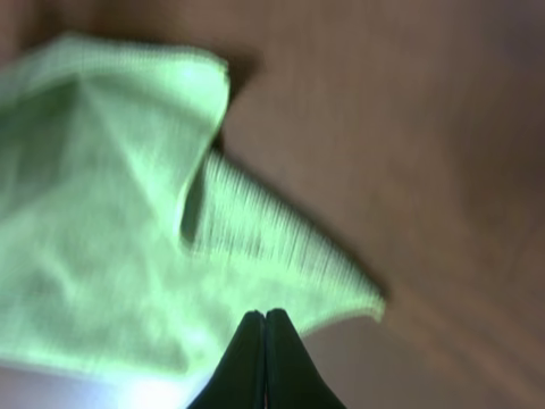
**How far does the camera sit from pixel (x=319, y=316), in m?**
Pixel (x=319, y=316) sits about 0.251 m away.

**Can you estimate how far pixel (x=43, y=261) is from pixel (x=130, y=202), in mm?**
~88 mm

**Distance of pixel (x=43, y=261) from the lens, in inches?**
11.1 in or so.

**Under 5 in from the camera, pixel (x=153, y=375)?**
No.

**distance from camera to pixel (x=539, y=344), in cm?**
That's 23.2 cm.

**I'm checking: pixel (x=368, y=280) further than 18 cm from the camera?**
Yes.

